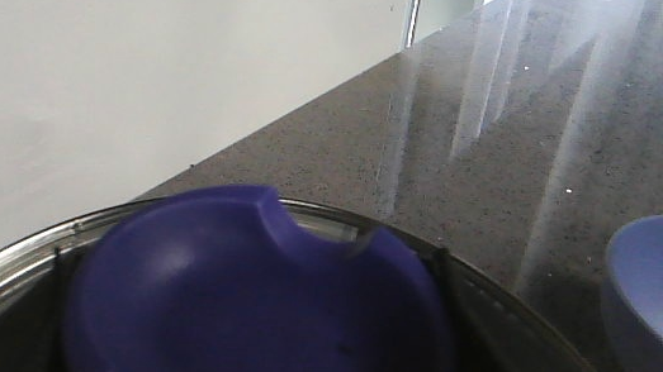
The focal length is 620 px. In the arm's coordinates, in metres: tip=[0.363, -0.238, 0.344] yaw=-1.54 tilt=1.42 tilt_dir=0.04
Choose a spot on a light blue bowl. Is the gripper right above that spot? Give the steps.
Light blue bowl: pixel (625, 257)
Spot straight below the gripper: (255, 296)
Offset right in the image ≈ 0.217 m
Offset up in the image ≈ 0.196 m
Image right, in the arm's axes = (cos(yaw), sin(yaw)) = (cos(-1.54), sin(-1.54)) = (0.031, -1.000)
Image up, in the arm's axes = (-sin(yaw), cos(yaw)) = (1.000, 0.031)
Move = offset right × image right + offset up × image up = 0.217 × (0.031, -1.000) + 0.196 × (1.000, 0.031) = (0.203, -0.211) m
Goal = tip + move = (0.363, -0.238) + (0.203, -0.211) = (0.566, -0.449) m
Distance to move = √(0.203² + (-0.211)²) = 0.293 m
Lined up (within 0.02 m)? 0.293 ≥ 0.02, so no
